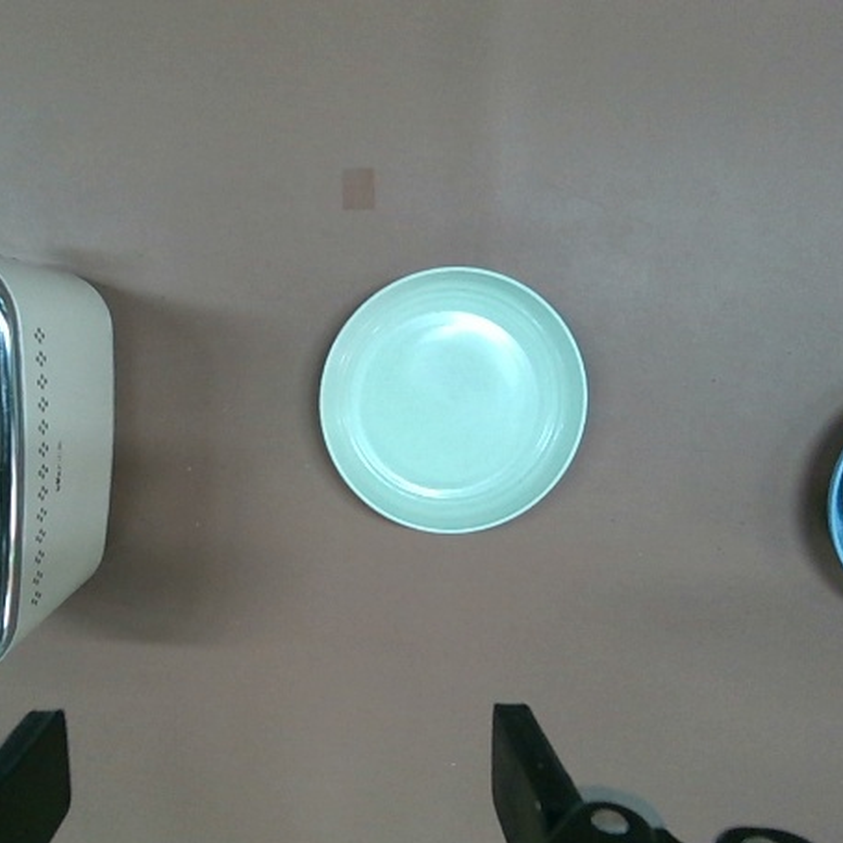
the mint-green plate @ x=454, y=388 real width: 20 centimeters
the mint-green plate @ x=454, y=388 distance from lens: 55 centimeters
